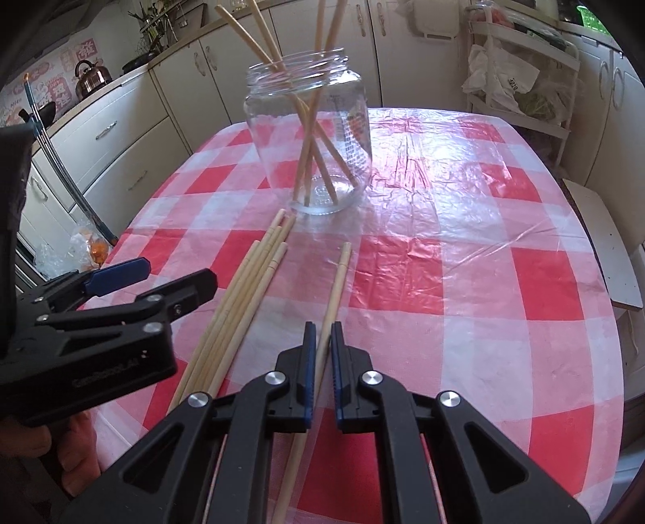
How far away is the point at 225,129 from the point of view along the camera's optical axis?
37.6cm

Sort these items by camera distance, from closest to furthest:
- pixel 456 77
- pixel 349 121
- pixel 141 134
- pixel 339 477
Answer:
pixel 339 477, pixel 349 121, pixel 456 77, pixel 141 134

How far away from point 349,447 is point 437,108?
105.4cm

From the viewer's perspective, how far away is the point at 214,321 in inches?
5.71

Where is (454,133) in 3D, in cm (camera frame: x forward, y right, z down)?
(23.9, 16.0, -16.8)

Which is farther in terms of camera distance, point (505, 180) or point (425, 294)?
point (505, 180)

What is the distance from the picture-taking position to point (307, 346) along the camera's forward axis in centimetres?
9.7

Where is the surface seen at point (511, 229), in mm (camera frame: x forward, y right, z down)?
(148, 142, -31)

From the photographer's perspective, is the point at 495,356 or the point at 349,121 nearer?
the point at 495,356

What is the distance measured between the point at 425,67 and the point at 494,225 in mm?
866

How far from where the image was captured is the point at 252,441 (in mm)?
48

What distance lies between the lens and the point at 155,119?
0.920 m

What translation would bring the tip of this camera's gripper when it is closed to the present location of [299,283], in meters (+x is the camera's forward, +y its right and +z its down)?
(0.027, -0.017, -0.028)

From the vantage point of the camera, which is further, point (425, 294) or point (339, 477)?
point (425, 294)

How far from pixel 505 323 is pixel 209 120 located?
56.18 inches

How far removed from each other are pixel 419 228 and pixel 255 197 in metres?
0.151

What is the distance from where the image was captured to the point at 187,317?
15.5 centimetres

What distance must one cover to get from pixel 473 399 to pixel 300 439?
86 mm

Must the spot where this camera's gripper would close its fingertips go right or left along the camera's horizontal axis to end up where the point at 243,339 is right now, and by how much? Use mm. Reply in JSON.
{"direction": "left", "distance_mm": 49}

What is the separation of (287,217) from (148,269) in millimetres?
124

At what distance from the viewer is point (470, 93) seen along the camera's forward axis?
0.554 meters

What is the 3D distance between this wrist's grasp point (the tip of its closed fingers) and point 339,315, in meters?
0.016

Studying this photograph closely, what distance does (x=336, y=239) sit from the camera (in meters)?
0.174

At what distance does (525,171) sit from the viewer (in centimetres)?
18.0

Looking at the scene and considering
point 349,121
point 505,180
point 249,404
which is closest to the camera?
point 249,404

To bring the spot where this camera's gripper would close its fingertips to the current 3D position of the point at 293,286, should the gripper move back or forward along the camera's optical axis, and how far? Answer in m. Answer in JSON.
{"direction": "forward", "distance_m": 0.027}

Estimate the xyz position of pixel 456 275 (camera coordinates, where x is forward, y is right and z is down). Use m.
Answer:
(0.138, 0.082, 0.004)
